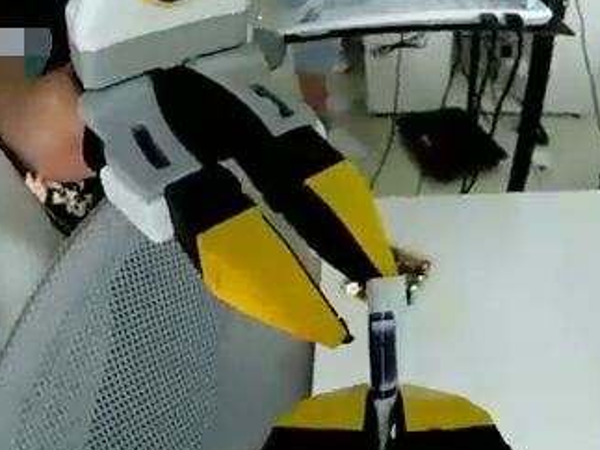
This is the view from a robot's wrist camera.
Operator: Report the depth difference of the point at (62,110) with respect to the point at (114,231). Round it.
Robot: -5 cm
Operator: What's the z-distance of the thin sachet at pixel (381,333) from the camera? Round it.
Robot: 11 cm
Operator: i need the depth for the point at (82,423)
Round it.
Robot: 18 cm
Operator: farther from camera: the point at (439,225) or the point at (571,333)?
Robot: the point at (439,225)
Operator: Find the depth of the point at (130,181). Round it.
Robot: 12 cm
